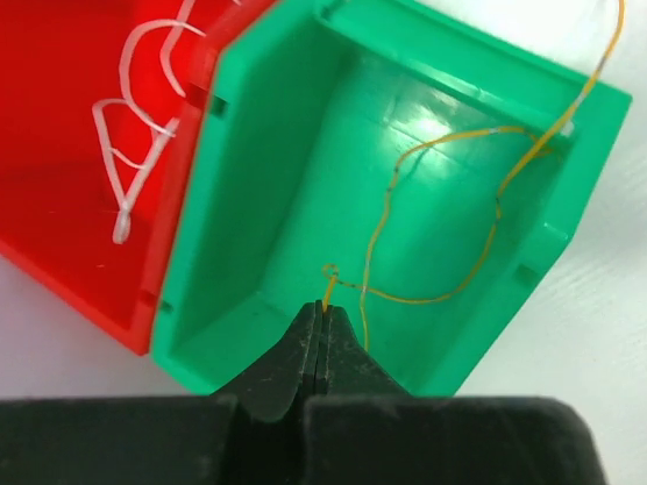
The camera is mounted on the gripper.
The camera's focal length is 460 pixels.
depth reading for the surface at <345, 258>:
0.239 m
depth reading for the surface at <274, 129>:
0.184 m
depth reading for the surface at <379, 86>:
0.206 m
